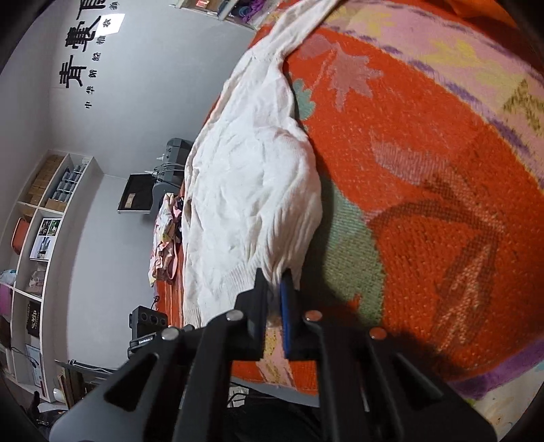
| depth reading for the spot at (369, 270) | 0.095 meters |
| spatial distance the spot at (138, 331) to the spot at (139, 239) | 1.258 meters |
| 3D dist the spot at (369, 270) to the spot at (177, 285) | 0.622 meters |
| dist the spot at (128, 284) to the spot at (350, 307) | 1.496 meters |
